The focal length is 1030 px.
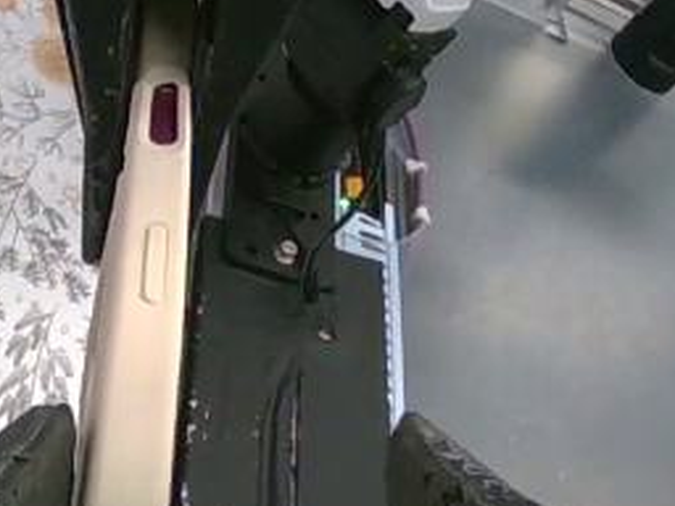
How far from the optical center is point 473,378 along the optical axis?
2.066 feet

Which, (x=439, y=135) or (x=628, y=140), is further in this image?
(x=628, y=140)

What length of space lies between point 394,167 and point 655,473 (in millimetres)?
257

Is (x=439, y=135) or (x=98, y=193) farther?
(x=439, y=135)

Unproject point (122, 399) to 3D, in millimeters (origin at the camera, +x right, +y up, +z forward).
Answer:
(-32, -21, 148)

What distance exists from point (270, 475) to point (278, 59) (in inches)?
9.46

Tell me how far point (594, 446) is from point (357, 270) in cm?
18.5

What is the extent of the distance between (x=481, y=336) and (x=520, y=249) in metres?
0.094

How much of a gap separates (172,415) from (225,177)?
18.53 inches

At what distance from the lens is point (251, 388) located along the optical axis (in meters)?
0.542

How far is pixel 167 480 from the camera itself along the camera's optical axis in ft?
0.463

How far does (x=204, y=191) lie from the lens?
21.8cm

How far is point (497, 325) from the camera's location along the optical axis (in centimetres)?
66.6

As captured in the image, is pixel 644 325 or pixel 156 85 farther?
pixel 644 325

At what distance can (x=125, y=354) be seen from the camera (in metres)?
0.153

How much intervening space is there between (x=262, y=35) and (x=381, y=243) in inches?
18.06

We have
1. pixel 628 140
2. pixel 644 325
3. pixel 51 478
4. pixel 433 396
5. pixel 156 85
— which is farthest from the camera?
pixel 628 140

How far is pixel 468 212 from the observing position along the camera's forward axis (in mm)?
714

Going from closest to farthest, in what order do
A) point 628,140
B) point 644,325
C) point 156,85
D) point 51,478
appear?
point 51,478, point 156,85, point 644,325, point 628,140

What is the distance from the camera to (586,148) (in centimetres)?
83.3

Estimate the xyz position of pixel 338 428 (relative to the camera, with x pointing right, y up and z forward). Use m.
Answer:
(0.000, -0.095, 0.555)

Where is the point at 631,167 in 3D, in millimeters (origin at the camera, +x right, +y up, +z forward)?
(232, 67, 849)

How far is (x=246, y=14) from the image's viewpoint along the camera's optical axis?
0.195 m
